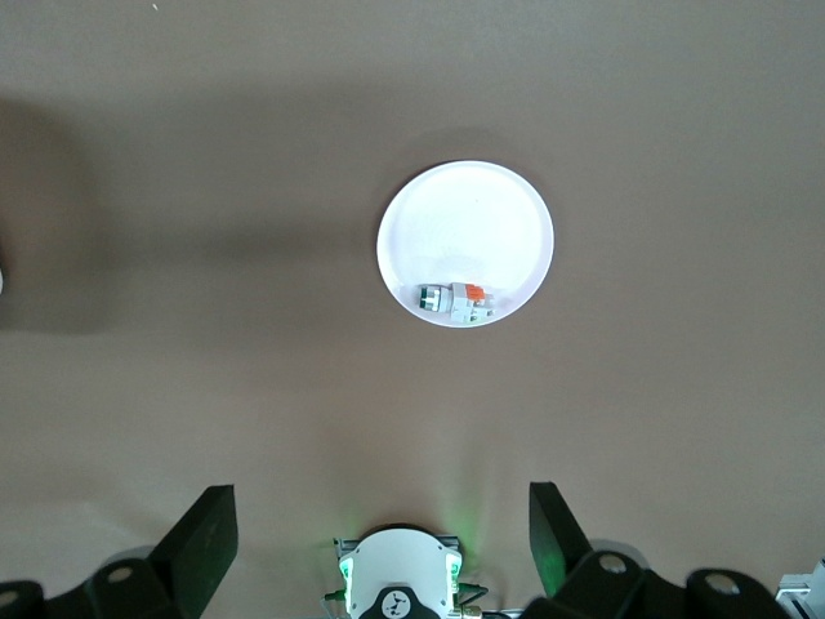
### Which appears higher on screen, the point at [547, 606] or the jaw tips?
the jaw tips

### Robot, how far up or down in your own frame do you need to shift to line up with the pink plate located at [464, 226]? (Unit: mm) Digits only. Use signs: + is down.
-107

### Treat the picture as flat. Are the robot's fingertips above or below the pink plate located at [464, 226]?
below

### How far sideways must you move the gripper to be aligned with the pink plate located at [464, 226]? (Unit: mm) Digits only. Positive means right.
67

